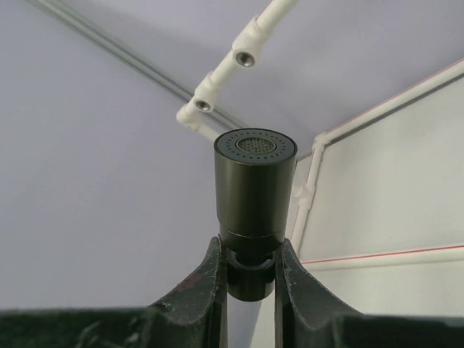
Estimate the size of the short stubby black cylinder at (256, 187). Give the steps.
Real span ≈ 5.2 cm
Edge pixels: (254, 129), (260, 264)
Apparent span = √((260 - 254)² + (264 - 129)²) = 135 px
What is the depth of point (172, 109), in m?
0.887
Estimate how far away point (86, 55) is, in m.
0.789
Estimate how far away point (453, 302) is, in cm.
44.8
